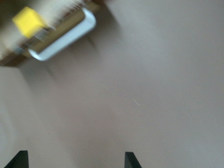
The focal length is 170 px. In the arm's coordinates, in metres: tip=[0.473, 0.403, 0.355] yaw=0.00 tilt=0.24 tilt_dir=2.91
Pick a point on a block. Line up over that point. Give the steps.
Block: pixel (29, 21)
Where the gripper would land: (111, 107)
Offset right in the picture ≈ -0.169 m
Offset up in the picture ≈ 0.218 m
Picture right, in the arm's axes = (cos(yaw), sin(yaw)) = (cos(0.00), sin(0.00)) = (1.000, 0.000)
Picture up, in the arm's axes = (-sin(yaw), cos(yaw)) = (0.000, 1.000)
Move = offset right × picture right + offset up × picture up = -0.169 × (1.000, 0.000) + 0.218 × (0.000, 1.000) = (-0.169, 0.218) m
Goal = tip + move = (0.473, 0.403) + (-0.169, 0.218) = (0.304, 0.621) m
Distance to move = √((-0.169)² + 0.218²) = 0.276 m
Already lined up (within 0.02 m)? 0.276 ≥ 0.02, so no
